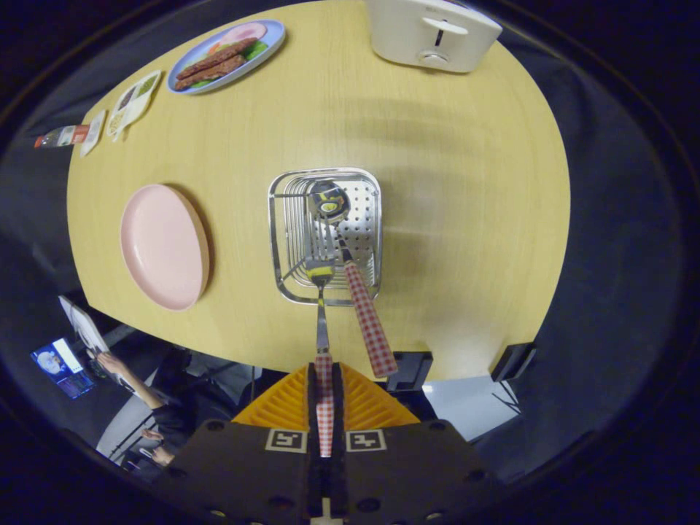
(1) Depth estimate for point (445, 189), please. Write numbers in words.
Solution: Two hundred twenty-one millimetres.
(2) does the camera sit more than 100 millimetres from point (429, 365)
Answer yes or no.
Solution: Yes.
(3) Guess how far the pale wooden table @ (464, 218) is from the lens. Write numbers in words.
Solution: Two hundred twenty-seven millimetres.
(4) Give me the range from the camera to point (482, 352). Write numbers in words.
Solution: Two hundred seventy-four millimetres.
